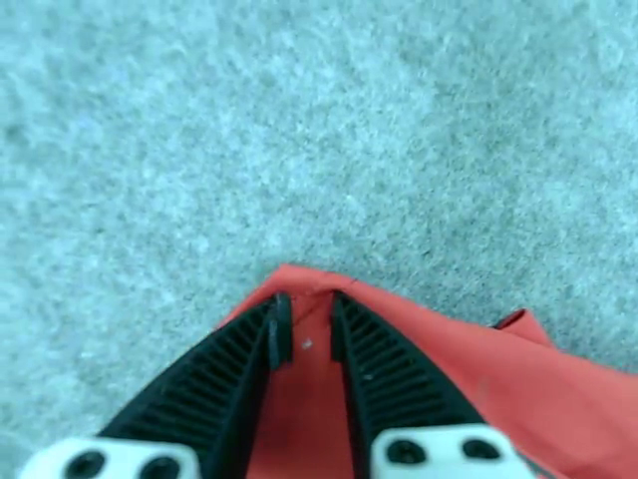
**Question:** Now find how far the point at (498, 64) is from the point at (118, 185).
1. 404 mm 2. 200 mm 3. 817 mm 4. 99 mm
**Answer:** 4.

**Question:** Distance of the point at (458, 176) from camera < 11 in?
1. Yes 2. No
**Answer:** 1.

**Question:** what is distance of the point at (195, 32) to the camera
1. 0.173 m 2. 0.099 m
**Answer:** 2.

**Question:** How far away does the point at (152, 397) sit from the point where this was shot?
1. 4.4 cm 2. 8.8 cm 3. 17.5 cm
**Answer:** 2.

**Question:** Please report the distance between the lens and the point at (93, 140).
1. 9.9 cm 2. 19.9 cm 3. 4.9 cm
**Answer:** 1.

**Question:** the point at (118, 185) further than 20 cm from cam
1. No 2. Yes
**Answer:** 1.

